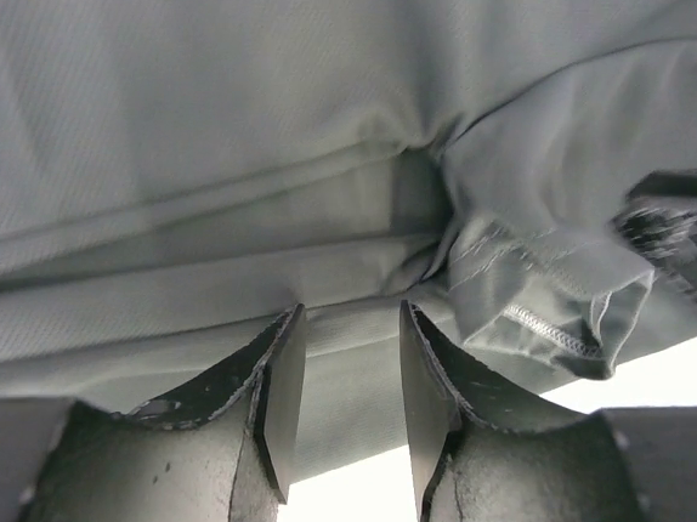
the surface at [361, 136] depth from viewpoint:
13.6 centimeters
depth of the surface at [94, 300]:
12.8 centimeters
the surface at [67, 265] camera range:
12.7 centimeters
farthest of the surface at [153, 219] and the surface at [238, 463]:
the surface at [153, 219]
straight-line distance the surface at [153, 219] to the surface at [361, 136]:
6.2 centimeters
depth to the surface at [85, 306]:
12.8 centimeters
